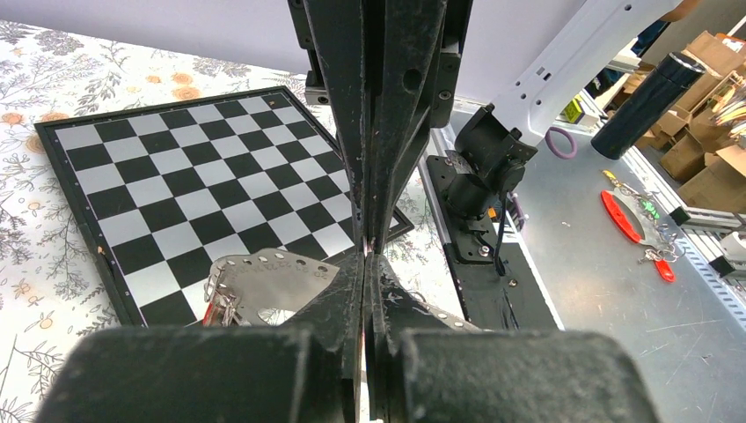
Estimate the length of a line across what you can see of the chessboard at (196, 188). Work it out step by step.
True size ≈ 31.5 cm
Edge pixels: (84, 236), (328, 133)
Apparent size = √((328 − 84)² + (236 − 133)²) = 265 px
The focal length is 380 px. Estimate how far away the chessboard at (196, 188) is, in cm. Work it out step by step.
Distance from the camera = focal length × true size ÷ apparent size = 380 × 31.5 ÷ 265 = 45.2 cm
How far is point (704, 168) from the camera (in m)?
2.450
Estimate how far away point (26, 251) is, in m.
0.345
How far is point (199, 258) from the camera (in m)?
0.367
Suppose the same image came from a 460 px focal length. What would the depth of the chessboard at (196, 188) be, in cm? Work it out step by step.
Distance from the camera = focal length × true size ÷ apparent size = 460 × 31.5 ÷ 265 = 54.7 cm
